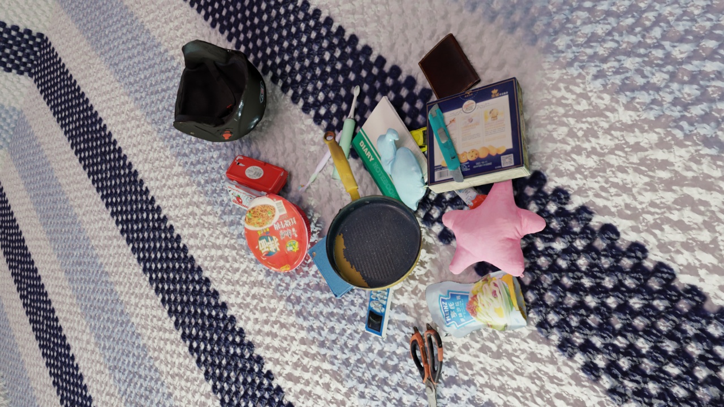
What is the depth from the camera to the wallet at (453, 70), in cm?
104.3
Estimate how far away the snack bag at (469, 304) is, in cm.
97.5
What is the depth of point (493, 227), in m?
0.898
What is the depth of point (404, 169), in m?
1.006
